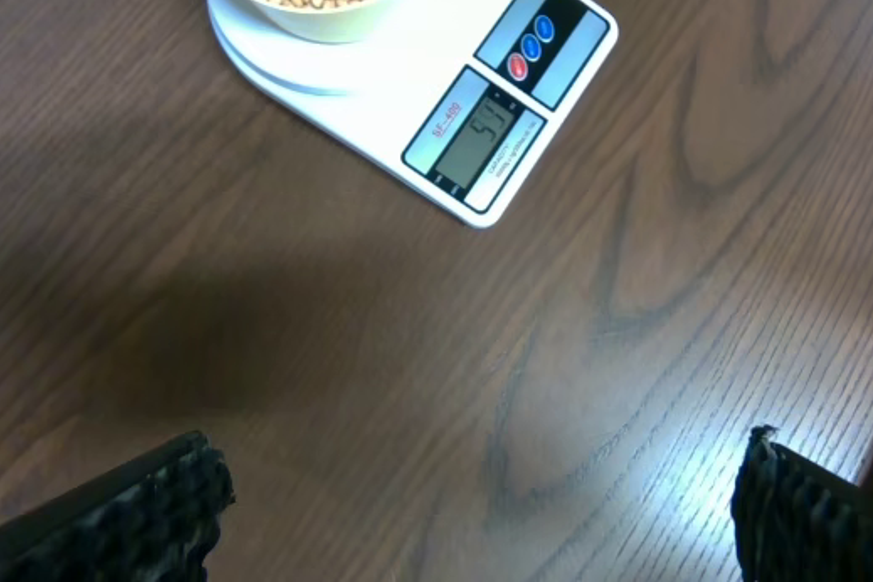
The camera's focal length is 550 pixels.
sideways and vertical correction to aim the gripper at the bowl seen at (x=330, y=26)? (Unit: cm)
7.1 to the left, then 6.7 up

What's the depth to the display seen at (x=490, y=121)? (Unit: cm) Leave out the unit.
30.3

Exercise: find the lateral displacement from the fingertips to the display seen at (x=490, y=121). (Unit: cm)
0.3 to the right

Across and up/down, how far is the scale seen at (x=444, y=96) from where the TCP is pointing? (Unit: cm)
2.2 to the left, then 3.1 up

